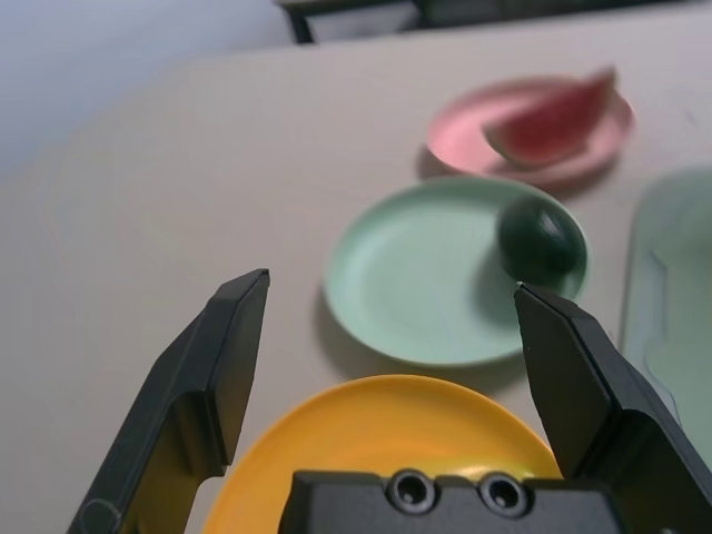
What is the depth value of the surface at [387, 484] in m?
Approximately 0.061 m.
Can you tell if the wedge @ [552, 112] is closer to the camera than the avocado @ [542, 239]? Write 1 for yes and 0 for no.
0
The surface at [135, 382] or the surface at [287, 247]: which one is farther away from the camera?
Probably the surface at [287, 247].
